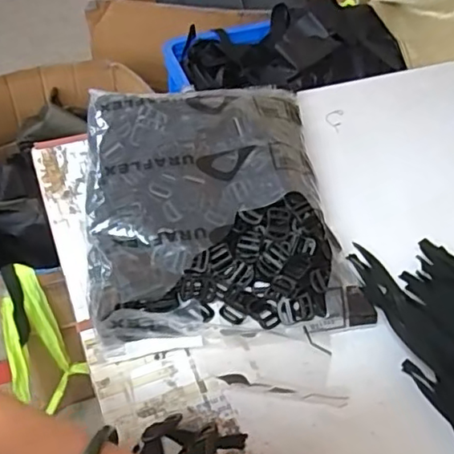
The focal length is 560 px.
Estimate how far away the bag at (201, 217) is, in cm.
62.8
